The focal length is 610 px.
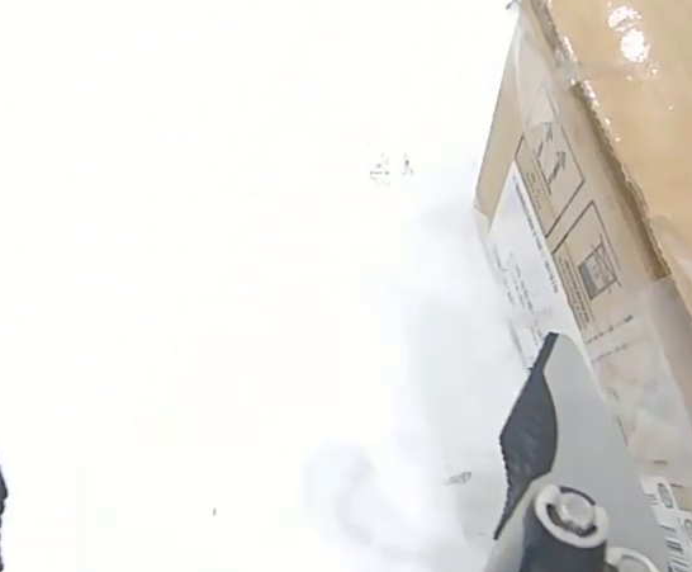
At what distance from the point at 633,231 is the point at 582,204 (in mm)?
25

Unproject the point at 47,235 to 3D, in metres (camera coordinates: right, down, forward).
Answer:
(-0.187, -0.033, 0.358)

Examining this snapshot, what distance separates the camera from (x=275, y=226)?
0.347 meters

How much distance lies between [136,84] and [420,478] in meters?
0.293

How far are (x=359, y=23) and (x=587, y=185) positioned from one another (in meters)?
0.241

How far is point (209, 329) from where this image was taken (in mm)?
335

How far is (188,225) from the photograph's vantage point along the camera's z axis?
1.153 feet

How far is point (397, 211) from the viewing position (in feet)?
1.123

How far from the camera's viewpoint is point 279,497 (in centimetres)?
31.0

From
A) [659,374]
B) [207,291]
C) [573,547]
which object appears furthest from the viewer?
[207,291]

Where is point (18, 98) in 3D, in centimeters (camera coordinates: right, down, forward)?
(-22.2, -13.0, 38.4)

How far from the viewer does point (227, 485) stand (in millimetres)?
314

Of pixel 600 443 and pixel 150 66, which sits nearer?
pixel 600 443

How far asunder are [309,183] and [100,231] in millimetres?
132

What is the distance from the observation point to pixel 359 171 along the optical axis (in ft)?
1.147

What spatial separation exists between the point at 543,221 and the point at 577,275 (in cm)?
2.7

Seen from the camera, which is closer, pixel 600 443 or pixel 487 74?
pixel 600 443

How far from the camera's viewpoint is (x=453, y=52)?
14.26 inches

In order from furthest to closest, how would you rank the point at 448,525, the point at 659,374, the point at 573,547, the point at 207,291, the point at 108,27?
the point at 108,27, the point at 207,291, the point at 448,525, the point at 659,374, the point at 573,547

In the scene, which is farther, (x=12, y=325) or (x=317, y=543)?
(x=12, y=325)

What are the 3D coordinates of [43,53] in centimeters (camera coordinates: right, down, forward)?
(-20.6, -16.1, 39.1)

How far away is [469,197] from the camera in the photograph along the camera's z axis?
341mm

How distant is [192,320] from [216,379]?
3.7cm
